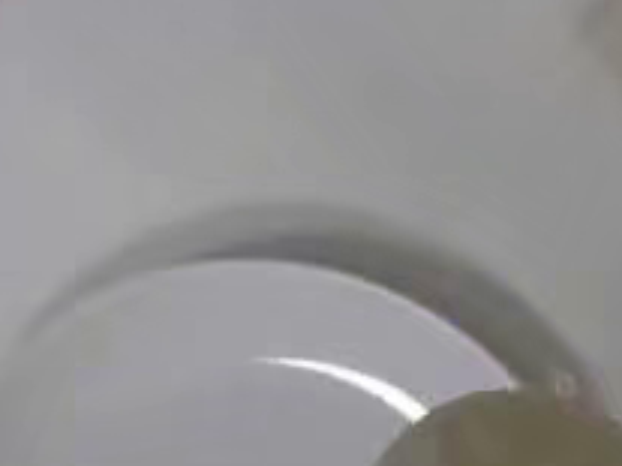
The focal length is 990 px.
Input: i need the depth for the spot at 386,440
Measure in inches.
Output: 18.2 in
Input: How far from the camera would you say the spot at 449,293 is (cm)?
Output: 45.5 cm
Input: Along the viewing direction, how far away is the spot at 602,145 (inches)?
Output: 17.2 in
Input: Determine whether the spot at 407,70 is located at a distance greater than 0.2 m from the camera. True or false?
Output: True
